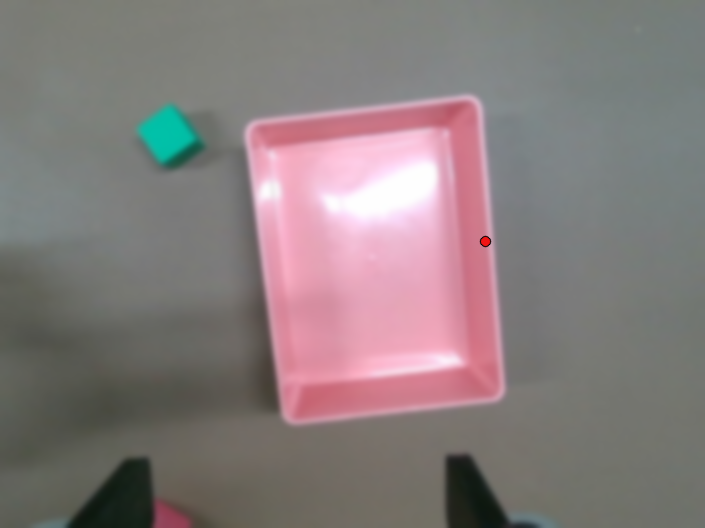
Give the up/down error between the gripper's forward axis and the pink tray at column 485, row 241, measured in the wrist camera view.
Around 5.9 cm up, I think.
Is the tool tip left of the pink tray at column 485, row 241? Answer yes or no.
yes
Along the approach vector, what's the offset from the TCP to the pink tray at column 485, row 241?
38.3 cm along the approach axis.
